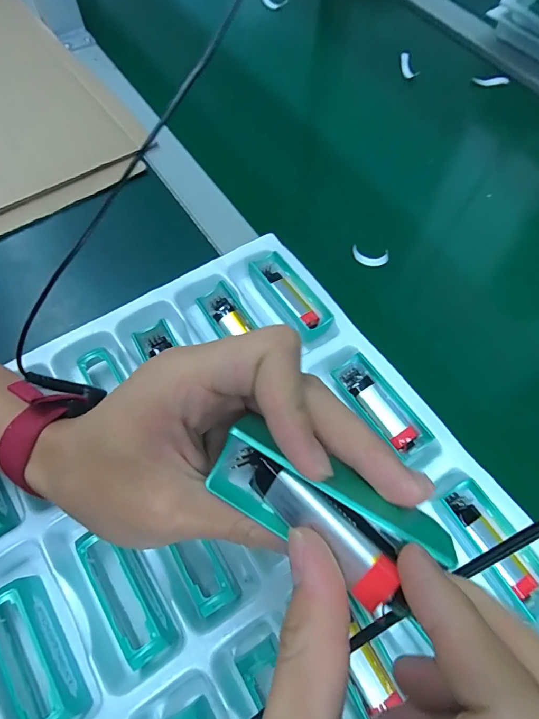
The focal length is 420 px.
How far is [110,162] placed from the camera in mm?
423

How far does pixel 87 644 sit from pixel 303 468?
19.5cm

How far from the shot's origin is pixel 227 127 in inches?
37.69

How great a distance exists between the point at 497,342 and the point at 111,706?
3.504 ft

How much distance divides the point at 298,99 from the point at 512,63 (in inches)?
15.26

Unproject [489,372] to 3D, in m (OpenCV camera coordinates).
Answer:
(0.554, 0.036, 1.062)

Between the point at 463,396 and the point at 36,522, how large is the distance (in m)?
1.067

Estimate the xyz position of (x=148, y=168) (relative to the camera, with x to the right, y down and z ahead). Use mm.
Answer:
(-121, -188, 426)

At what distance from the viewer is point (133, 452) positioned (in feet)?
0.457

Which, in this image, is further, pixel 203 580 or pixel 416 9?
pixel 416 9

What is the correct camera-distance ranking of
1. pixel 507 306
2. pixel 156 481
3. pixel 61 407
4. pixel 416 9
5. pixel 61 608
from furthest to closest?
1. pixel 507 306
2. pixel 416 9
3. pixel 61 608
4. pixel 61 407
5. pixel 156 481

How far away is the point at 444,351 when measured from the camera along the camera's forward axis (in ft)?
3.524

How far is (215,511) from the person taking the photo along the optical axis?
0.467 ft

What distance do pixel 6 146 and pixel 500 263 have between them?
0.947m

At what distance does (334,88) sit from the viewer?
76.9 cm

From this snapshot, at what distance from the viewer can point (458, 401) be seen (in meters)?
1.101

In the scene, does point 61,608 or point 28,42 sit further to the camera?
point 28,42

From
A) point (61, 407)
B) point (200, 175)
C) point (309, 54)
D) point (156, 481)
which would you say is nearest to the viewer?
point (156, 481)

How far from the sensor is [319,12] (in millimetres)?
737

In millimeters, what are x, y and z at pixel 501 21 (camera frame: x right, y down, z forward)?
(284, -411, 538)

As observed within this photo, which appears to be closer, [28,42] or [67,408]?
[67,408]

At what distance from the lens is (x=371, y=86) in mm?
728

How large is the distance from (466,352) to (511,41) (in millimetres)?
671
